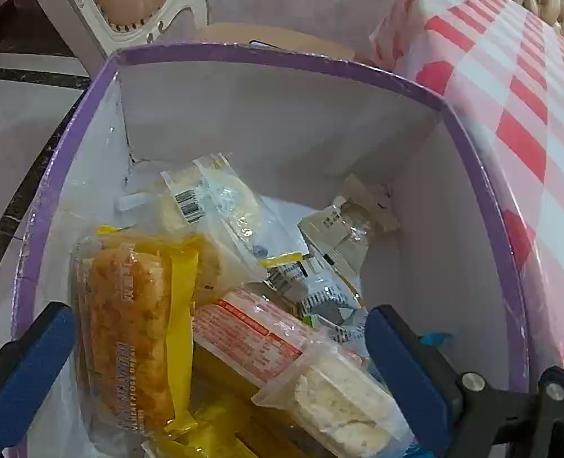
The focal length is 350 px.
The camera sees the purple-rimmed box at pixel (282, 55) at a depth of 0.20m.
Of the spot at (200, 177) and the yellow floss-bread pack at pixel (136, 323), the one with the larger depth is the spot at (200, 177).
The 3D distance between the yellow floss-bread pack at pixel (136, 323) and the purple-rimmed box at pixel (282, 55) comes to 0.18m.
